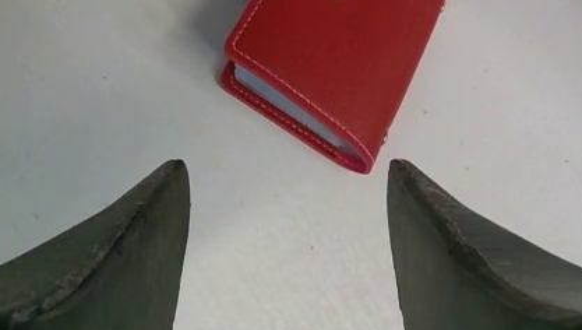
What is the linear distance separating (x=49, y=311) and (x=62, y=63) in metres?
0.163

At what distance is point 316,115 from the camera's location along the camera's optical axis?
221 mm

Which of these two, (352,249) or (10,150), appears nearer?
(10,150)

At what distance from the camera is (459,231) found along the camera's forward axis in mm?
98

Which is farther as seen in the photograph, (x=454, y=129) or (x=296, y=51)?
(x=454, y=129)

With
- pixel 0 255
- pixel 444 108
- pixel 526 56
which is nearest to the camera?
pixel 0 255

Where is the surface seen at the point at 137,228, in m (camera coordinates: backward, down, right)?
(-0.101, 0.010, -0.026)

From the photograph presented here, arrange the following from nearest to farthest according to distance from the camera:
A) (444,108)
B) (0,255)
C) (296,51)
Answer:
(0,255)
(296,51)
(444,108)

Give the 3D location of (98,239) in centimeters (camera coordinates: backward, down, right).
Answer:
(-9.6, 1.2, -3.0)

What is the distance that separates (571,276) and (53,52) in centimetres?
18.5

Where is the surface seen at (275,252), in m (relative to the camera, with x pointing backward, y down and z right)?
(-0.234, 0.033, -0.006)

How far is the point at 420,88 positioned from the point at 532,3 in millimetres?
97

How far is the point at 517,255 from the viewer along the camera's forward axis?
89mm

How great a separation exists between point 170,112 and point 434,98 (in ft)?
0.410

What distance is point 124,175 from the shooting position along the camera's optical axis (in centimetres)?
21.4

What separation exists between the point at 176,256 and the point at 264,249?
0.332 ft

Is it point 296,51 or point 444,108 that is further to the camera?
point 444,108

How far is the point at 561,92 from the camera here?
31.4 centimetres

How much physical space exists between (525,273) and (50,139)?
170 mm

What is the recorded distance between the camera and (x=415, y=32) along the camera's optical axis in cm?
25.1

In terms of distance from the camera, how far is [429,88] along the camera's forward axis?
277 millimetres

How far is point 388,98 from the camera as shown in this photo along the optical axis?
0.241m

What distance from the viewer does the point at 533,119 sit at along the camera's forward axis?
30.2cm
